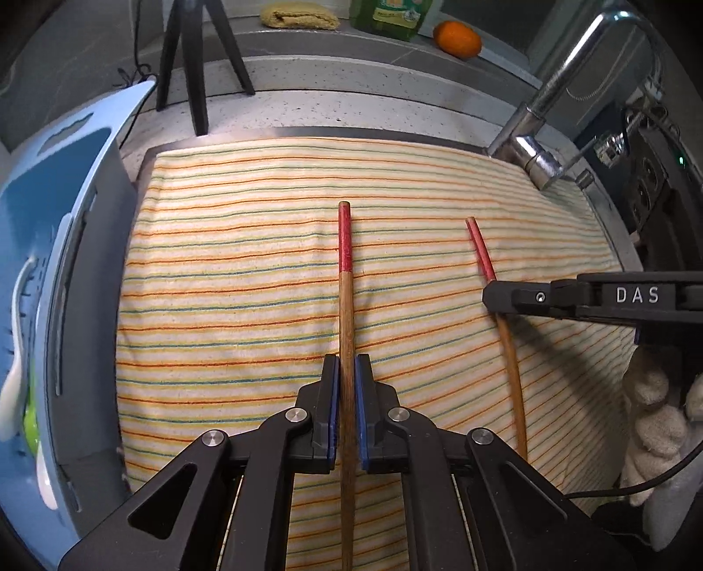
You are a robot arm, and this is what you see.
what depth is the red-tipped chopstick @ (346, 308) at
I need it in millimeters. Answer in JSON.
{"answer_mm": 132}
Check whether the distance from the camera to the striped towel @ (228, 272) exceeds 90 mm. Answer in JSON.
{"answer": true}
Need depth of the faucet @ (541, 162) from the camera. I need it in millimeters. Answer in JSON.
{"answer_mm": 213}
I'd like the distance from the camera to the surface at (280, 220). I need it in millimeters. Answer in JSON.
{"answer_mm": 149}
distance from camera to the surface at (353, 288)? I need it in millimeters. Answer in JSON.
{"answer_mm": 143}
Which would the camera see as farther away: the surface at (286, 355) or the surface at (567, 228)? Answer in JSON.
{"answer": "surface at (567, 228)"}
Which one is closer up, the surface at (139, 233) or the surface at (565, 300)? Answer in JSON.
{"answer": "surface at (565, 300)"}
